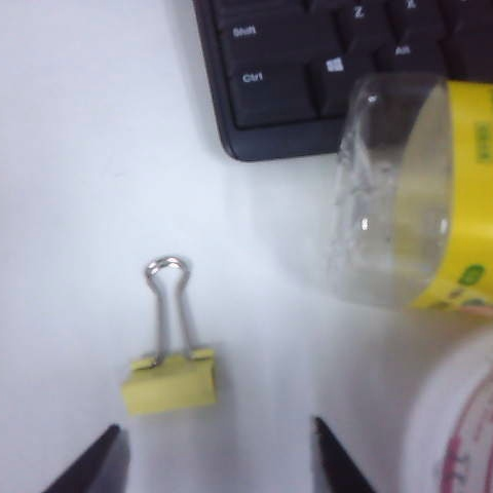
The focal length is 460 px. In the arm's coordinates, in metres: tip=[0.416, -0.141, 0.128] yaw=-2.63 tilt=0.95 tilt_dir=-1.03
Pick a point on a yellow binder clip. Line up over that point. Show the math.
Yellow binder clip: at (164, 382)
Spot straight below the gripper: (235, 446)
Offset right in the image ≈ -0.020 m
Offset up in the image ≈ 0.016 m
Image right, in the arm's axes = (cos(yaw), sin(yaw)) = (cos(-2.63), sin(-2.63)) = (-0.872, -0.490)
Image up, in the arm's axes = (-sin(yaw), cos(yaw)) = (0.490, -0.872)
Move = offset right · image right + offset up · image up = -0.020 · (-0.872, -0.490) + 0.016 · (0.490, -0.872) = (0.025, -0.004) m
Target = tip + move = (0.416, -0.141) + (0.025, -0.004) = (0.441, -0.145) m
Length of the move = √(0.025² + (-0.004)²) = 0.025 m
Lined up before the move (within 0.02 m)? 0.025 ≥ 0.02, so no
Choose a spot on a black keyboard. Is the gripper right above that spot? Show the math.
Black keyboard: at (286, 61)
Spot straight below the gripper: (235, 446)
Offset right in the image ≈ 0.014 m
Offset up in the image ≈ 0.121 m
Image right, in the arm's axes = (cos(yaw), sin(yaw)) = (cos(-2.63), sin(-2.63)) = (-0.872, -0.490)
Image up, in the arm's axes = (-sin(yaw), cos(yaw)) = (0.490, -0.872)
Move = offset right · image right + offset up · image up = 0.014 · (-0.872, -0.490) + 0.121 · (0.490, -0.872) = (0.047, -0.112) m
Target = tip + move = (0.416, -0.141) + (0.047, -0.112) = (0.463, -0.253) m
Length of the move = √(0.047² + (-0.112)²) = 0.121 m
Lined up (within 0.02 m)? 0.121 ≥ 0.02, so no
